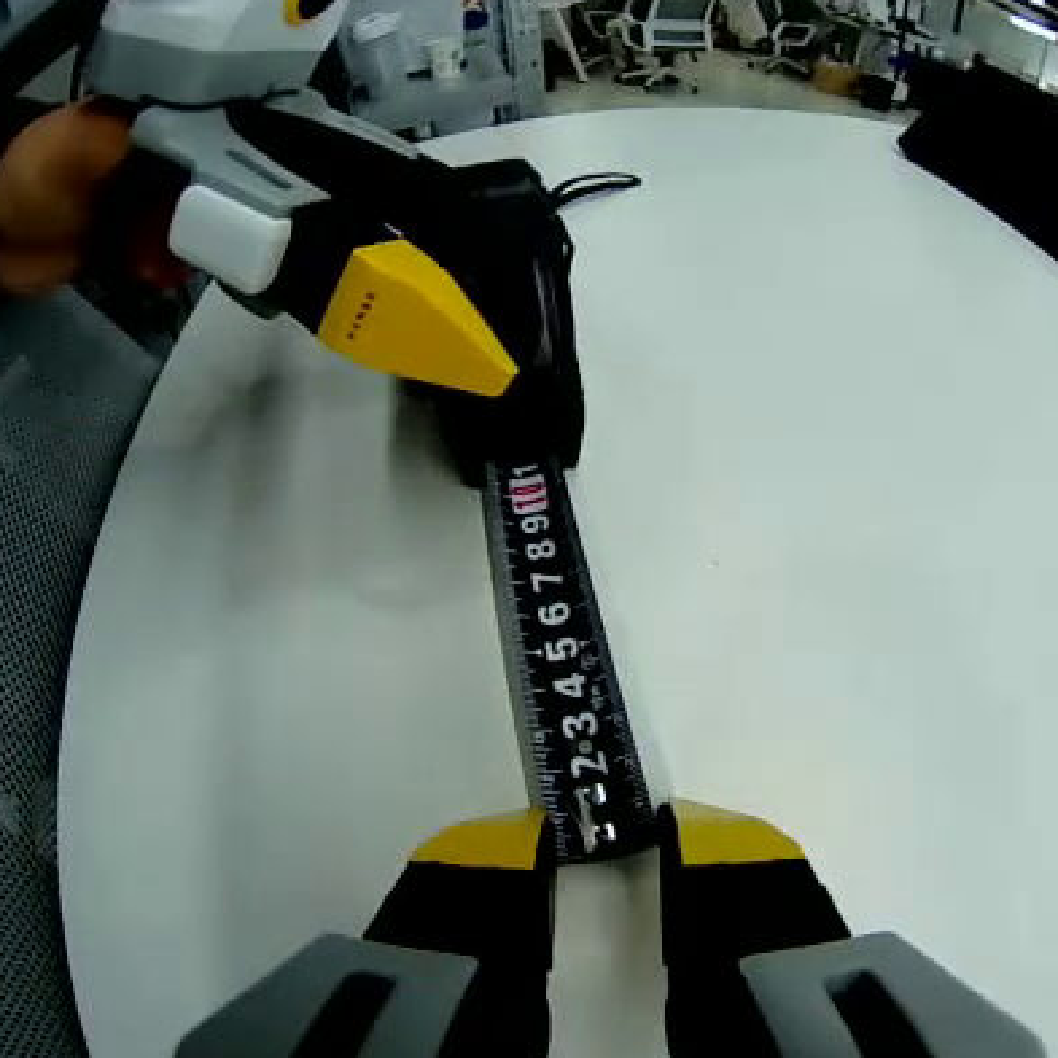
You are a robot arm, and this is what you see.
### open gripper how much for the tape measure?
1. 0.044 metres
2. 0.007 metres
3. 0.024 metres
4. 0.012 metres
3

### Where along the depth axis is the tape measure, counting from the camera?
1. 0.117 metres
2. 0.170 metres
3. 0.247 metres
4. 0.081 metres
1

